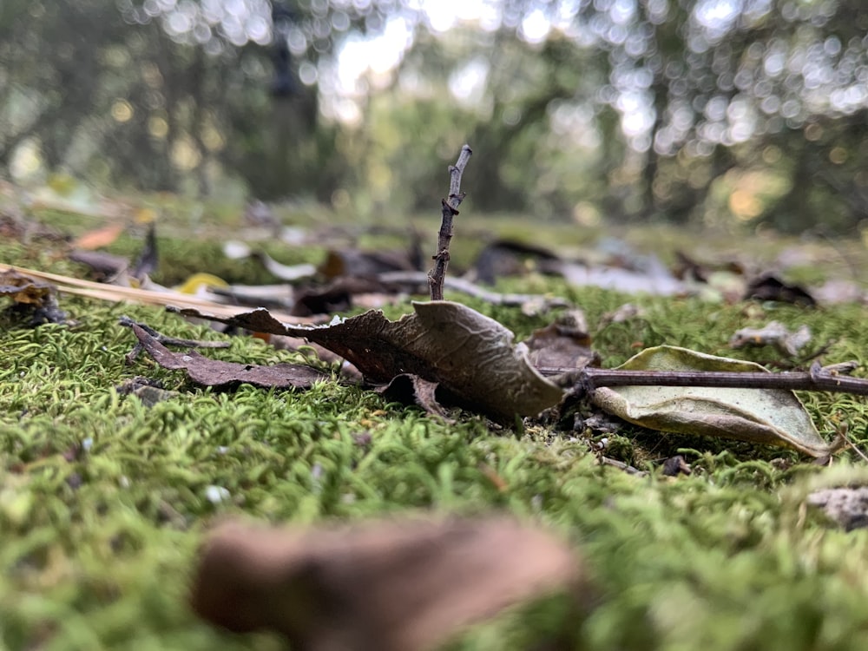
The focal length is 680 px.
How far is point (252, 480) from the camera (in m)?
0.07
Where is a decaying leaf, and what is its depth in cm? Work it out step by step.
Position in the image: (428, 352)
Edges: (178, 311), (561, 391)
Apparent span = √((561 − 178)² + (391 − 311)²) = 391 px
Physical span ≈ 4.8 cm
Distance = focal length × physical span ÷ apparent span = 680 × 4.8 ÷ 391 = 8.3 cm
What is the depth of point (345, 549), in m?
0.05
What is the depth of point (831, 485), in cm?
7.0
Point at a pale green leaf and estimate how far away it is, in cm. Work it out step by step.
Position in the image: (713, 403)
Edges: (596, 389), (831, 448)
Apparent span = √((831 − 596)² + (448 − 389)²) = 242 px
Physical span ≈ 3.1 cm
Distance = focal length × physical span ÷ apparent span = 680 × 3.1 ÷ 242 = 8.7 cm
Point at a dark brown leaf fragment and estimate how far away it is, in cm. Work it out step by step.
Position in the image: (227, 369)
Edges: (142, 346), (326, 378)
Apparent span = √((326 − 142)² + (378 − 346)²) = 187 px
Physical span ≈ 2.6 cm
Distance = focal length × physical span ÷ apparent span = 680 × 2.6 ÷ 187 = 9.5 cm
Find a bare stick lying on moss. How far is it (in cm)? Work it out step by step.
Position in the image: (447, 225)
Edges: (433, 299), (464, 145)
Apparent span = √((464 − 433)² + (299 − 145)²) = 157 px
Physical span ≈ 2.1 cm
Distance = focal length × physical span ÷ apparent span = 680 × 2.1 ÷ 157 = 9.1 cm
